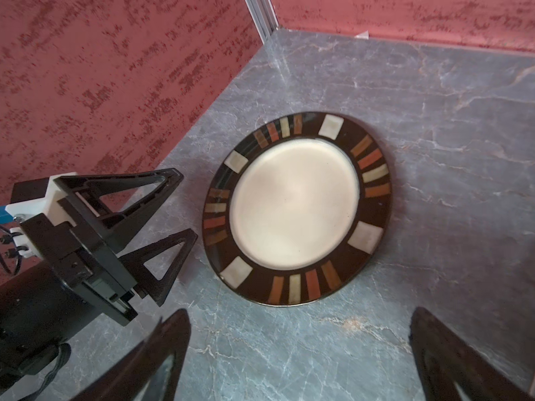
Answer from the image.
Input: Give the distance from the end effector fingertips to the brown-rimmed plate located at x=297, y=208.
Output: 0.160 metres
